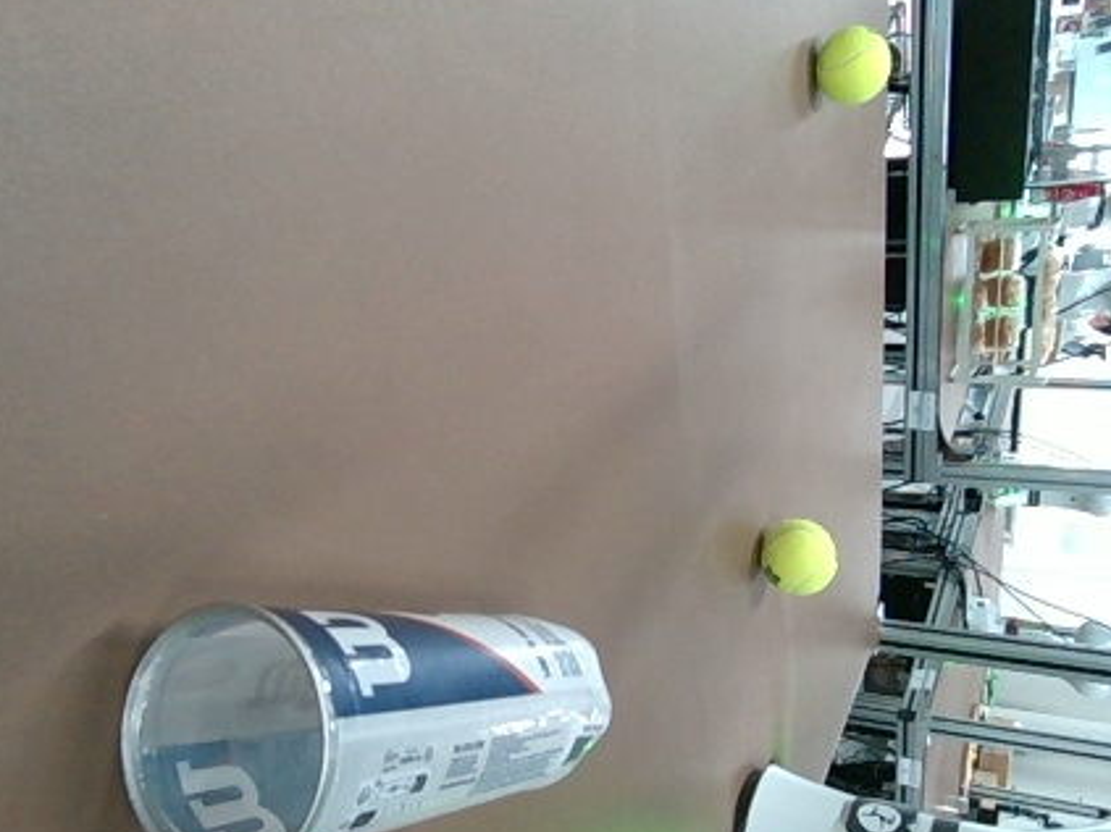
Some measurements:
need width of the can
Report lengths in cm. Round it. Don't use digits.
Seven centimetres.

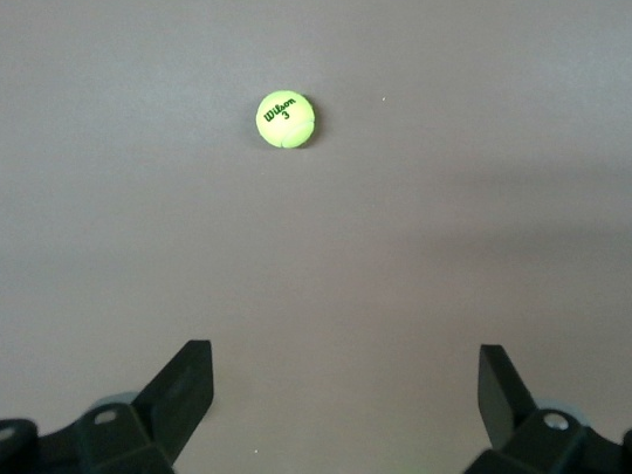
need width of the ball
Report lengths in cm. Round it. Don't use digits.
Seven centimetres.

